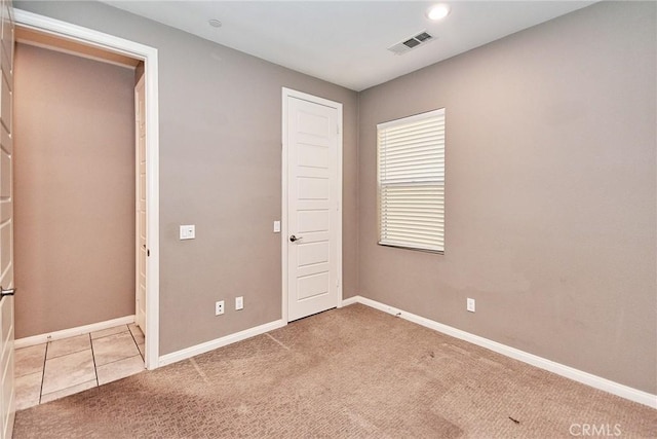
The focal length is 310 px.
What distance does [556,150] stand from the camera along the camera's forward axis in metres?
2.40

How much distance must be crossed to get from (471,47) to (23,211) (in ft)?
14.3

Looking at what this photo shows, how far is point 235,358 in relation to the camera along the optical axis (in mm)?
2676

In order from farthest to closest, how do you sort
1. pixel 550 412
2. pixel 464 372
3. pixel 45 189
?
pixel 45 189 → pixel 464 372 → pixel 550 412

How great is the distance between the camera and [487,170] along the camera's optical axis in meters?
2.81

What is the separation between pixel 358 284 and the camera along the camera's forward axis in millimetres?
4129

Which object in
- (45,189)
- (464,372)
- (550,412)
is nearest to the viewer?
(550,412)

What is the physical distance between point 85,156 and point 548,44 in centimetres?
429

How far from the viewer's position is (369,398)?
7.02 feet

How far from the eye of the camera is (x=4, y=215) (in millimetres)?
1622

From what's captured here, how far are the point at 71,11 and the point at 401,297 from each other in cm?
378

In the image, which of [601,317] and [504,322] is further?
[504,322]

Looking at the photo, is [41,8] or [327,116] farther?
[327,116]

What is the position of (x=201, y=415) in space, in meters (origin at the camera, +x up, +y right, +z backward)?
(-1.24, -0.80, -1.95)

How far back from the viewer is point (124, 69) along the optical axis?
10.9 ft

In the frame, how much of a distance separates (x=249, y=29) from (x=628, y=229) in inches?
126

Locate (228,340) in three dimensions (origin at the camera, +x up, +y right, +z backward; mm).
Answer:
(-1148, -949, -2930)

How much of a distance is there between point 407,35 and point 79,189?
345 cm

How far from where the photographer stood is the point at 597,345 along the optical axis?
2246 millimetres

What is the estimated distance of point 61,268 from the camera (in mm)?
3045

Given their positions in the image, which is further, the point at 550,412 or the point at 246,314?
the point at 246,314

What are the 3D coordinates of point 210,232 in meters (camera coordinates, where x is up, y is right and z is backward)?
(-0.12, -1.07, -2.80)

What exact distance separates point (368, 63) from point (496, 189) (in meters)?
1.77
